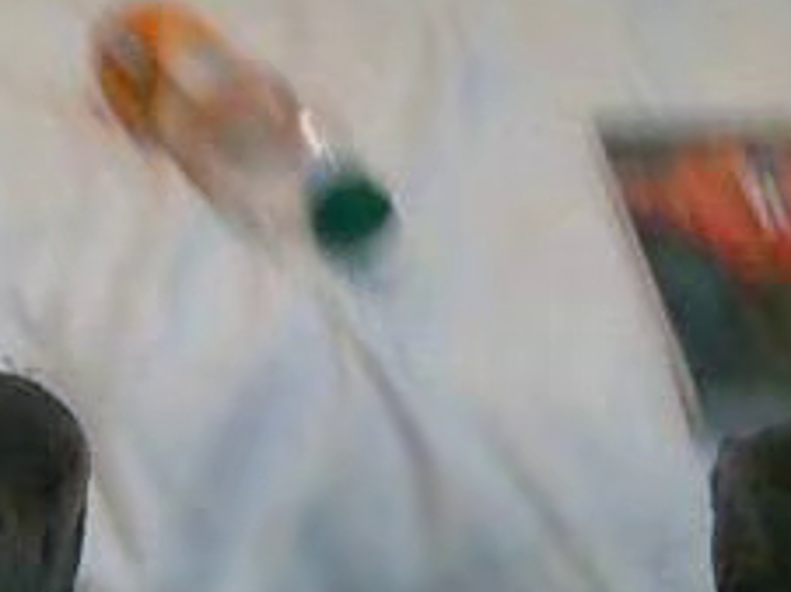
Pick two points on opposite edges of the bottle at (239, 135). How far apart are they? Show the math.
Actual span ~ 5.9 cm
Edges: (196, 185), (286, 83)
Span in the image = sqrt((286 - 196)**2 + (185 - 83)**2) = 136 px
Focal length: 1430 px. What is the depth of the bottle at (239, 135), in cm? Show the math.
Depth = focal length * actual span / span in the image = 1430 * 5.9 / 136 = 62.0 cm
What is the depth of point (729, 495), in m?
0.099
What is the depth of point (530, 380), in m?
0.509
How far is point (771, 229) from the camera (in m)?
0.579
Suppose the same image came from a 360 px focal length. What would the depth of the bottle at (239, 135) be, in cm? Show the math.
Depth = focal length * actual span / span in the image = 360 * 5.9 / 136 = 15.6 cm
